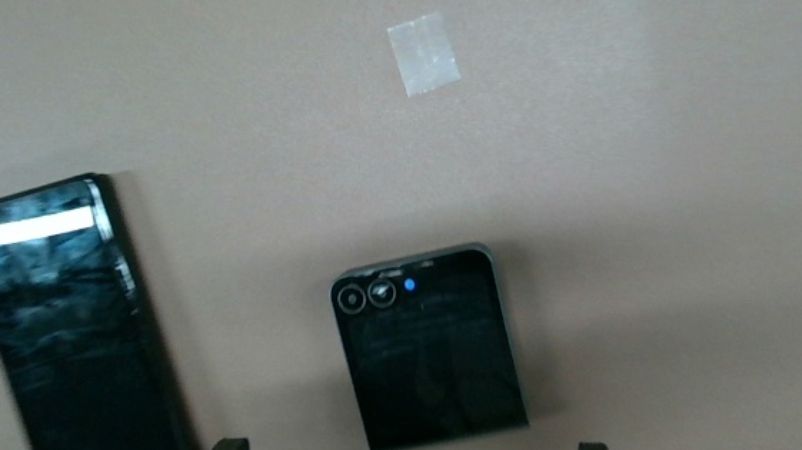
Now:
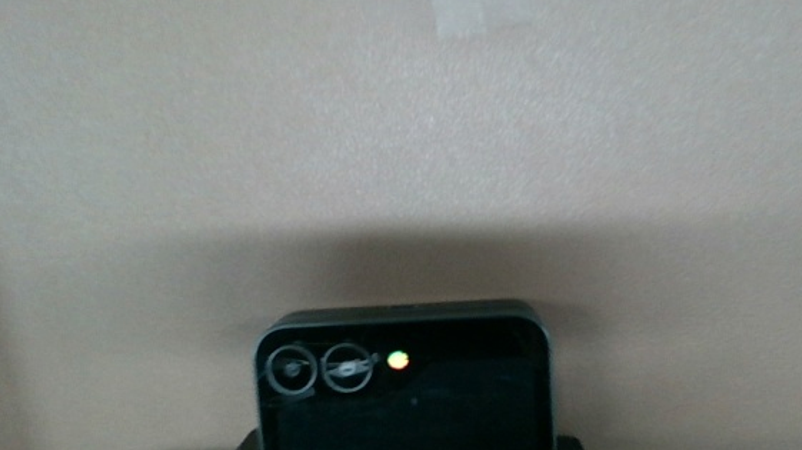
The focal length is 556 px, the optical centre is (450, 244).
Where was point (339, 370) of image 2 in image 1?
[378, 294]
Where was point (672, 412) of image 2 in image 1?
[575, 297]
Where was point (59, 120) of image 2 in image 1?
[195, 172]
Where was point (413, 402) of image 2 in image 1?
[422, 306]
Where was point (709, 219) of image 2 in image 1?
[580, 180]
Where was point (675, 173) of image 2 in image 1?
[556, 156]
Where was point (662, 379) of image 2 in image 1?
[566, 278]
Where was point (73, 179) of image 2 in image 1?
[208, 205]
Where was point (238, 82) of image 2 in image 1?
[296, 136]
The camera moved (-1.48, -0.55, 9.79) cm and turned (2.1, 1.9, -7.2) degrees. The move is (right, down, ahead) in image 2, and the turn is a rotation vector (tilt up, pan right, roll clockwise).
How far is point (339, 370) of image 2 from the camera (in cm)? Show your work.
In image 1: (378, 294)
Lens distortion: small
Without the rotation = (378, 294) rotated by (-2.1, -1.9, 7.2) degrees = (352, 304)
Parallax in y = 304 − 370 = -66 px
Pixels from centre = 304 − 244 = 60 px
Depth = (focal length × move down − pixels from centre × move ahead) / parallax = (556 × (-0.55) − 60 × 9.79) / (-66) = (-305.8 − 587.4) / (-66) = -893.2 / (-66) = 13.5 cm
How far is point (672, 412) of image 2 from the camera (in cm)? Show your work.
In image 1: (575, 297)
Lens distortion: small
Without the rotation = (575, 297) rotated by (-2.1, -1.9, 7.2) degrees = (547, 331)
Parallax in x = 547 − 672 = -125 px
Pixels from centre = 547 − 450 = 97 px
Depth = (focal length × move right − pixels from centre × move ahead) / parallax = (556 × (-1.48) − 97 × 9.79) / (-125) = (-822.88 − 949.63) / (-125) = -1772.51 / (-125) = 14.2 cm
